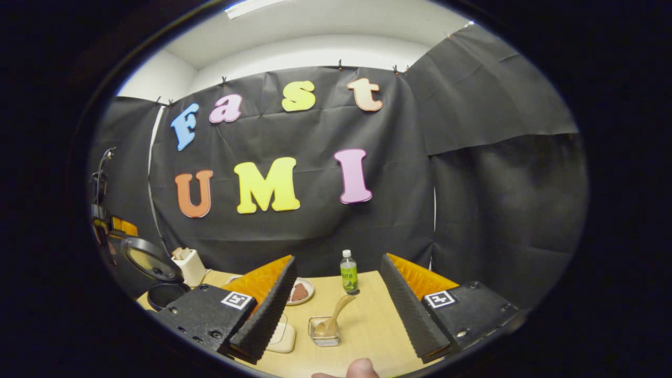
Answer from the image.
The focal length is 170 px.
In camera coordinates, point [215, 225] has a depth of 0.77 m.
The distance between the lens and the green bottle seen at [348, 273] is 0.55 m.
The Euclidean distance from point [360, 180] to the green bottle seen at [348, 273] measures 0.52 m.
The range from the camera to point [261, 210] is 0.83 m.
